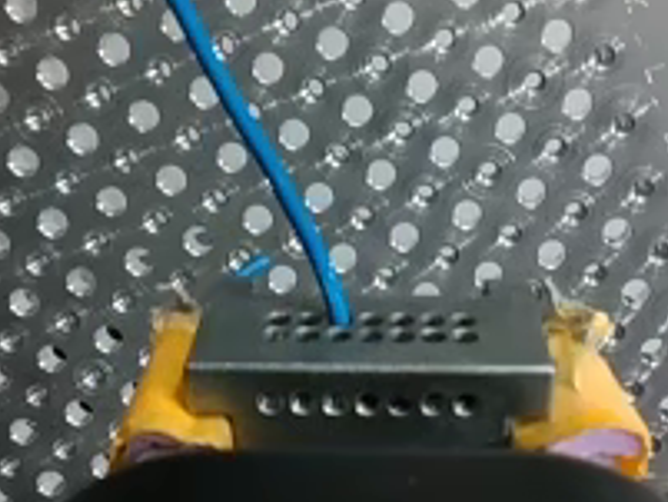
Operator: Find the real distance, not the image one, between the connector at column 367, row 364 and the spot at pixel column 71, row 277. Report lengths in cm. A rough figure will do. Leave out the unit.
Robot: 21
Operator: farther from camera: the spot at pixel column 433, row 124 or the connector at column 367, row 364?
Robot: spot at pixel column 433, row 124
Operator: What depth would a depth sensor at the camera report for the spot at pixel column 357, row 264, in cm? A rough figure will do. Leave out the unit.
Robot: 30
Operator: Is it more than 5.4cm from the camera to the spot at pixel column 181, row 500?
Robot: yes
